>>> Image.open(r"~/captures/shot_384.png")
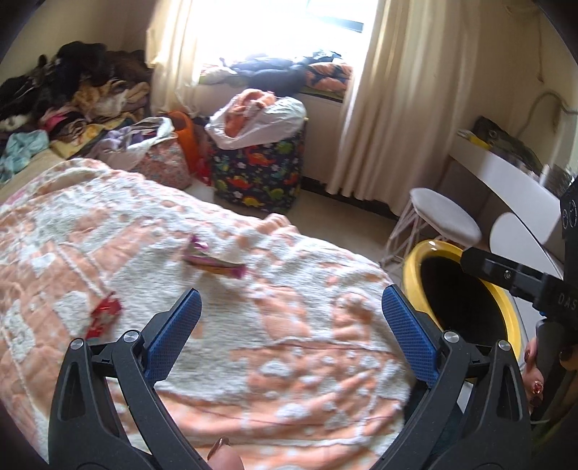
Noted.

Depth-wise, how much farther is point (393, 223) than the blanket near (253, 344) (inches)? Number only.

48.1

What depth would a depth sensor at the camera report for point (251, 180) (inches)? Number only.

42.9

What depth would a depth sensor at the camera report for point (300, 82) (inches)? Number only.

43.9

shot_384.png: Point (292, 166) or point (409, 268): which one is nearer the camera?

point (409, 268)

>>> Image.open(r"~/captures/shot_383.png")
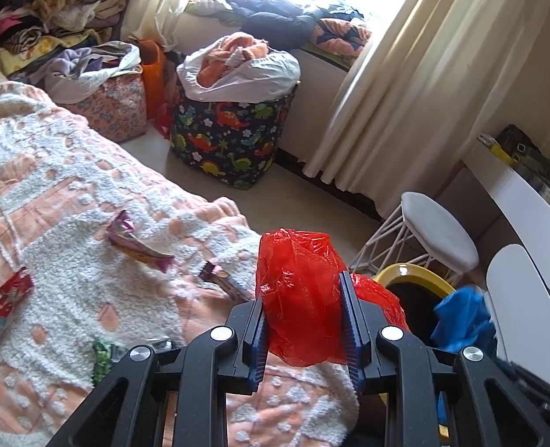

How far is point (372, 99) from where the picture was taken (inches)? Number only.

40.8

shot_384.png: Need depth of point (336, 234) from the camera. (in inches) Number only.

47.8

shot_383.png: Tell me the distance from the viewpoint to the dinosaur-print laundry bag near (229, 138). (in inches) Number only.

40.8

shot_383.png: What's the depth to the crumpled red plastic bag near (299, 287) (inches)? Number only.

4.0

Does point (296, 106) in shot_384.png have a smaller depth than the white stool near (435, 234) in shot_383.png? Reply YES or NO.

NO

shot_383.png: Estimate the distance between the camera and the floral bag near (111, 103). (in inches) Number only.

37.6

